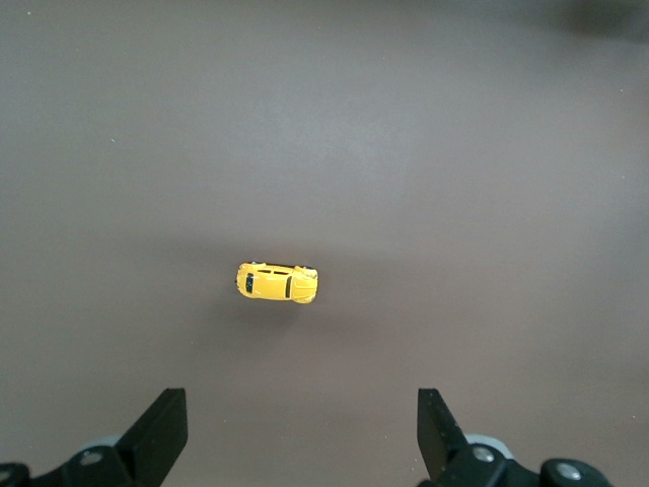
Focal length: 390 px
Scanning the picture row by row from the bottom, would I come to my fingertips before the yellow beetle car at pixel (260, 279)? yes
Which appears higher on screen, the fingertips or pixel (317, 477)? the fingertips
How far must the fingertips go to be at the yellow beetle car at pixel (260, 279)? 34.0 centimetres
